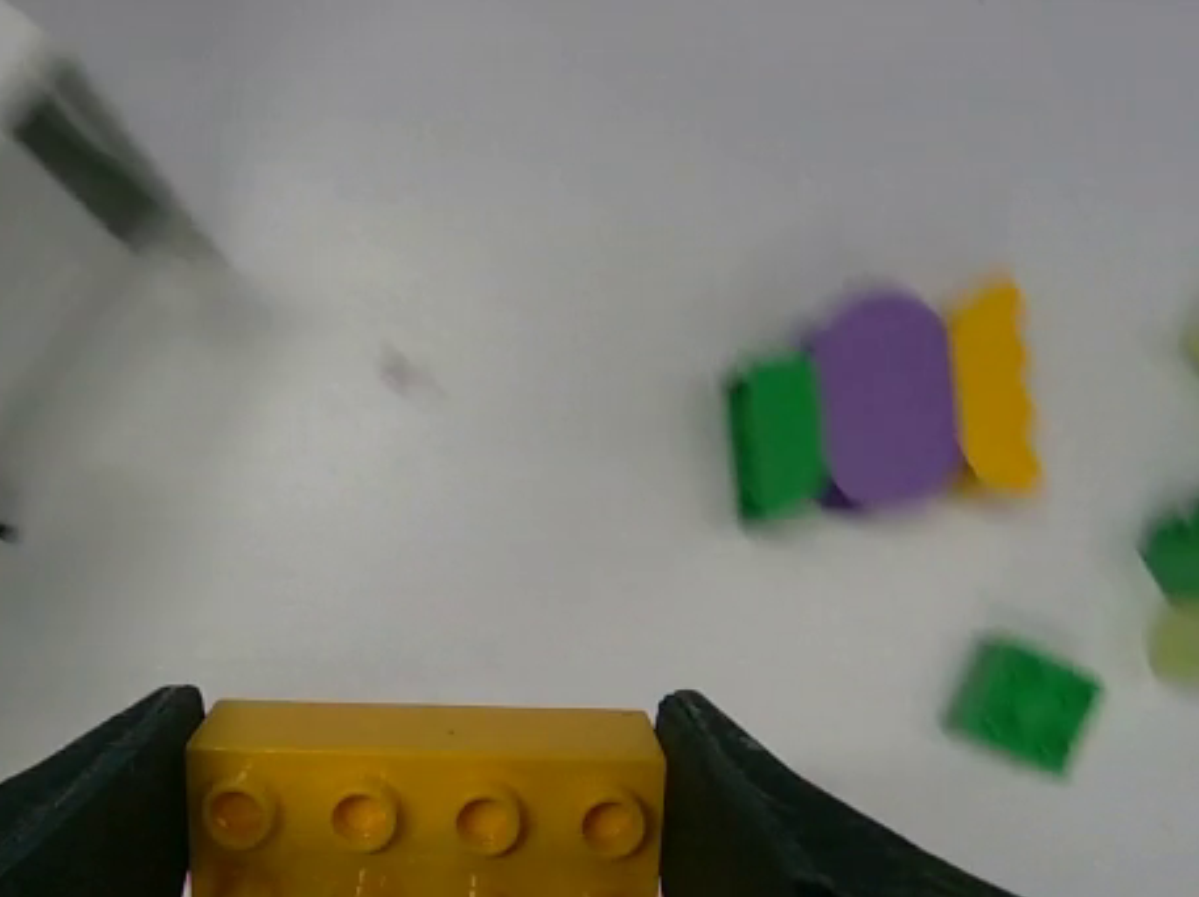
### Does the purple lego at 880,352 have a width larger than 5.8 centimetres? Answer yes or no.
No

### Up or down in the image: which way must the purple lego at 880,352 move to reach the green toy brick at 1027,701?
Down

